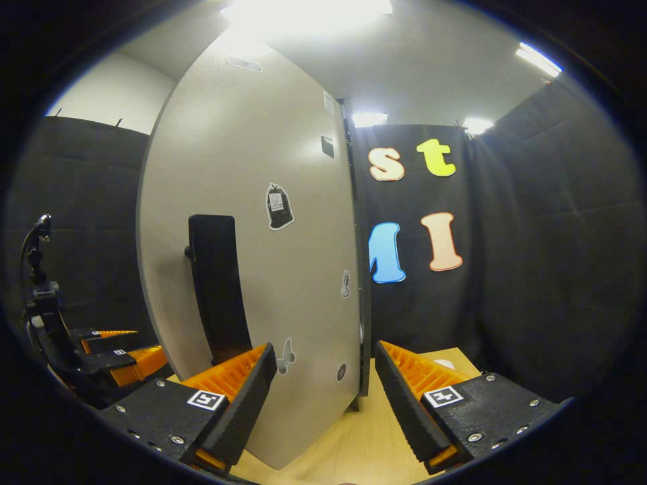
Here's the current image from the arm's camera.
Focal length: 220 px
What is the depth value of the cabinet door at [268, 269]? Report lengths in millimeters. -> ~194 millimeters
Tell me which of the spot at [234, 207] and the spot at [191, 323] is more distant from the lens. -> the spot at [234, 207]
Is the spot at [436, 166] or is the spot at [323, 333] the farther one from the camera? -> the spot at [436, 166]
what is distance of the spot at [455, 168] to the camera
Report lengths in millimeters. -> ~892 millimeters
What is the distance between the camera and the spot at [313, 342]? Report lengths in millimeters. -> ~247 millimeters
